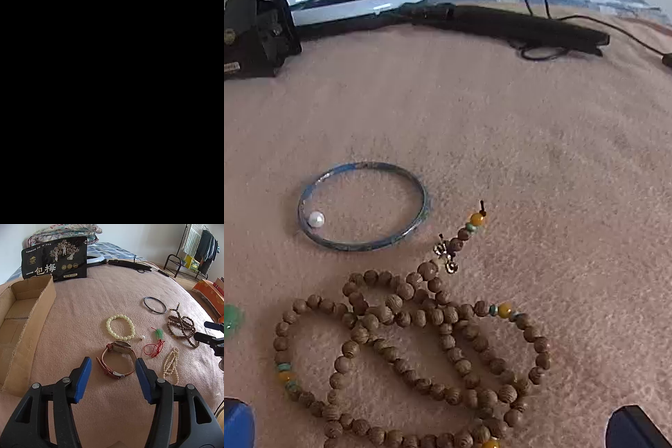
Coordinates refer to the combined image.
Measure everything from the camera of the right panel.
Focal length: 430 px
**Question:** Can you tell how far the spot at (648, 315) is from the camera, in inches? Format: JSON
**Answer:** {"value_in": 6.8}

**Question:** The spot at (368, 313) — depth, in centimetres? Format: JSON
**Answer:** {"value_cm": 16.3}

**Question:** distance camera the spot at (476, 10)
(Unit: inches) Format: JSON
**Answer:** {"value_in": 16.2}

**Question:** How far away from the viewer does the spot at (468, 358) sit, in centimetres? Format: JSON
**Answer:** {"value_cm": 16.1}

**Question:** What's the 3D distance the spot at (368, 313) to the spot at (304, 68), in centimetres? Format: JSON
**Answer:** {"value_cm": 30.7}

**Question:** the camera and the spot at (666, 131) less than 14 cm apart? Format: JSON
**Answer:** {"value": false}

